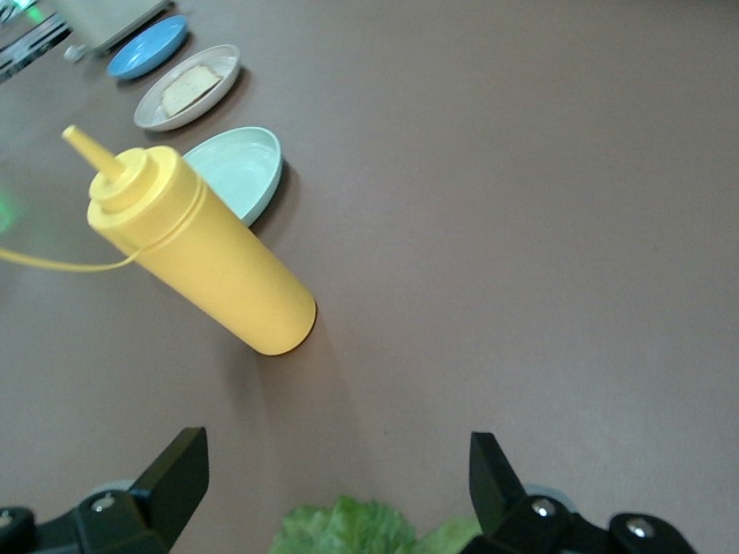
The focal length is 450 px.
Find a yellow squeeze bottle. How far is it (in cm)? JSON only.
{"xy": [155, 208], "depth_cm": 23.5}
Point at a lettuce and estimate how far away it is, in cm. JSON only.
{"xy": [350, 528], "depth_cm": 24.5}
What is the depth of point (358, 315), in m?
0.34
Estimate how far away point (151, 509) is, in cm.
11.3
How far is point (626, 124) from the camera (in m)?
0.34
